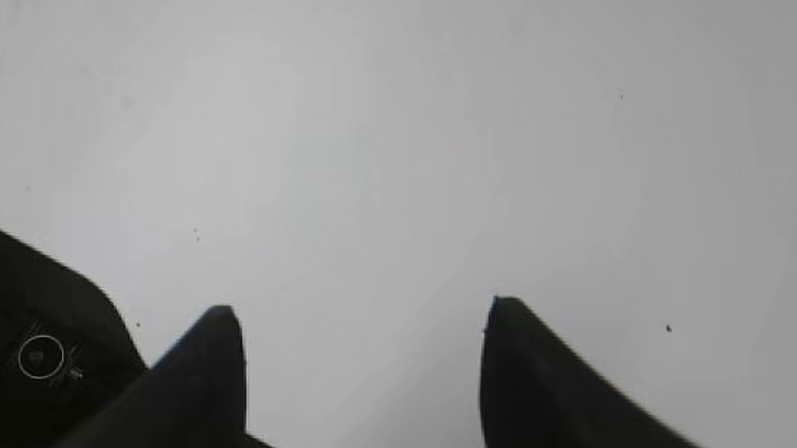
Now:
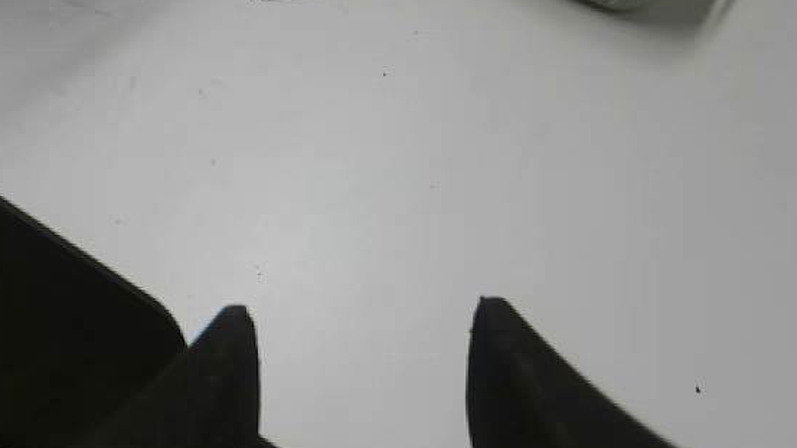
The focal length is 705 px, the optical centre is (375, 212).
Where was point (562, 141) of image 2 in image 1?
[538, 56]
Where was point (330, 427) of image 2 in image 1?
[282, 415]
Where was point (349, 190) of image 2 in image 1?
[290, 138]
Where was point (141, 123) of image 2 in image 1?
[31, 62]
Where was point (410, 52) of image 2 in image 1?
out of view
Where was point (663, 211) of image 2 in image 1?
[646, 139]
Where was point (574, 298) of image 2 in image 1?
[540, 253]
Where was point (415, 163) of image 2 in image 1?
[366, 97]
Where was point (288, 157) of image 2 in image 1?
[216, 98]
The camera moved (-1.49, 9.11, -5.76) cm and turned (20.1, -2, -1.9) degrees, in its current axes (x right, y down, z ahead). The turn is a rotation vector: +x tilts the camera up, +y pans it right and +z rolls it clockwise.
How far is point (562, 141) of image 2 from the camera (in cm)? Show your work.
Match in image 1: (538, 56)
Lens distortion: small
With the camera's turn undone = (538, 56) rotated by (-20.1, 2, 1.9) degrees = (563, 312)
Parallax in y = 312 - 141 = 171 px
Pixels from centre = 312 - 212 = 100 px
Depth = (focal length × move down - pixels from centre × move ahead) / parallax = (705 × 9.11 - 100 × (-5.76)) / 171 = (6422.55 - (-576)) / 171 = 6998.55 / 171 = 40.9 cm
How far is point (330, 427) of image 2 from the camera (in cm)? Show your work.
Match in image 1: (282, 415)
Lens distortion: small
With the camera's turn undone = (282, 415) rotated by (-20.1, 2, 1.9) degrees = (280, 722)
Parallax in y = 722 - 427 = 295 px
Pixels from centre = 722 - 212 = 510 px
Depth = (focal length × move down - pixels from centre × move ahead) / parallax = (705 × 9.11 - 510 × (-5.76)) / 295 = (6422.55 - (-2937.6)) / 295 = 9360.15 / 295 = 31.7 cm
